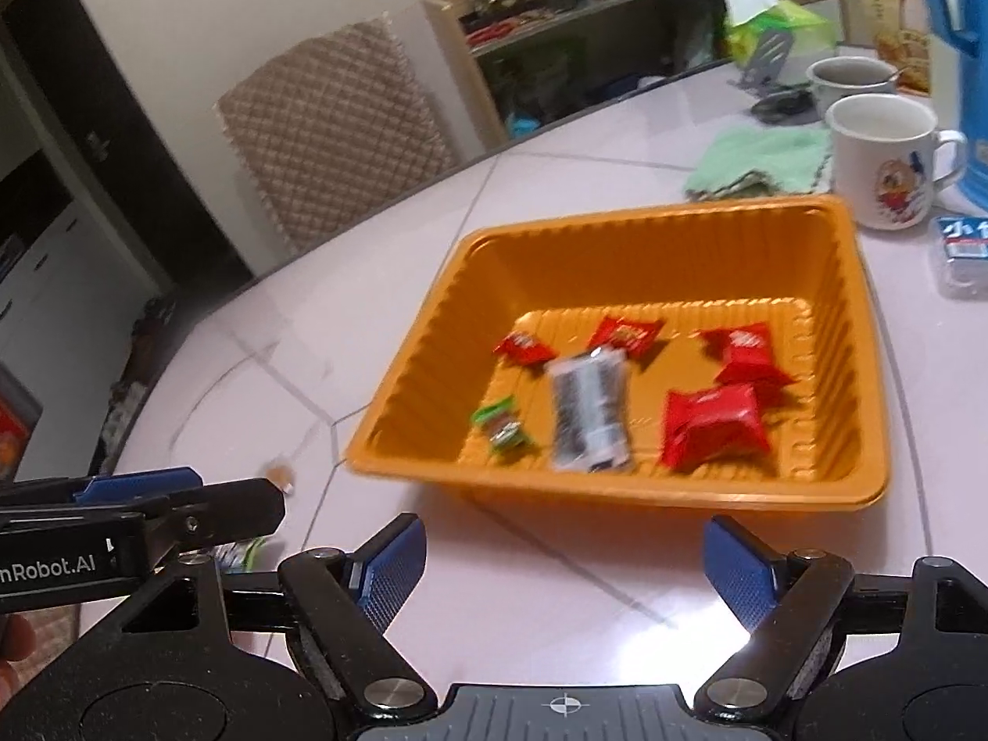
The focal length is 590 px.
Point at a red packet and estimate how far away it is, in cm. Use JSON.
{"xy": [706, 424], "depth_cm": 29.1}
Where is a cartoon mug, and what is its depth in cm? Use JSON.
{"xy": [885, 170], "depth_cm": 33.8}
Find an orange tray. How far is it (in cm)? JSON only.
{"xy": [776, 261], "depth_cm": 35.7}
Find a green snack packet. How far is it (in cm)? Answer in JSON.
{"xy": [498, 420], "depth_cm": 35.9}
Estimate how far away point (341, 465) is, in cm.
40.3
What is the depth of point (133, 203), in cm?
239.2
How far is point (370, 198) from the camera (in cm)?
120.4
